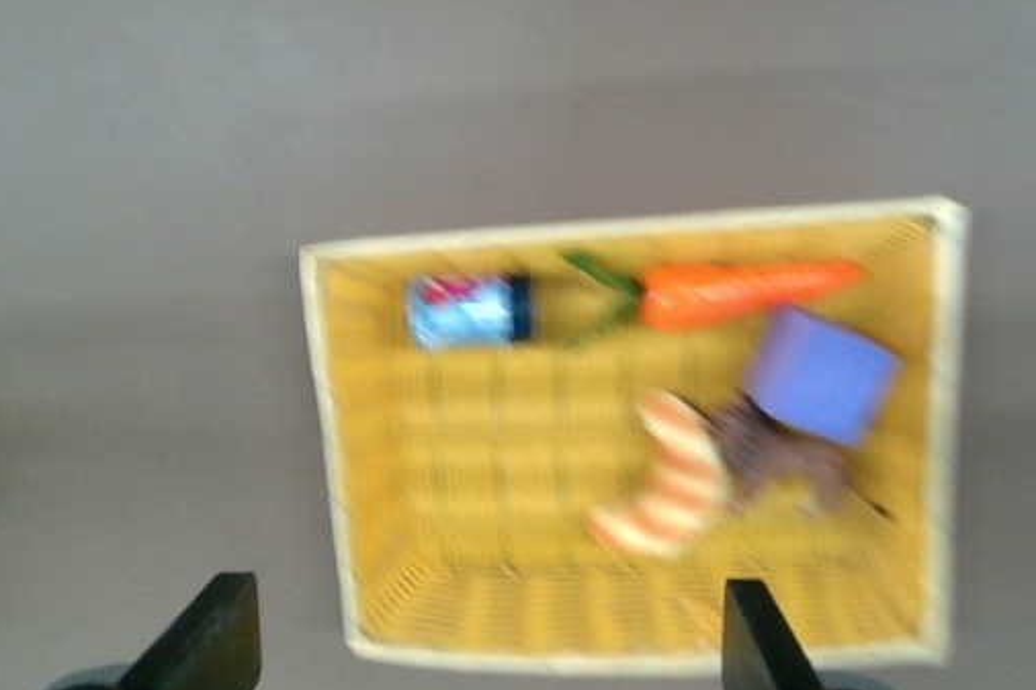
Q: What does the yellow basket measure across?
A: 39.3 centimetres
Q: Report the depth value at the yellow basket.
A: 56.7 centimetres
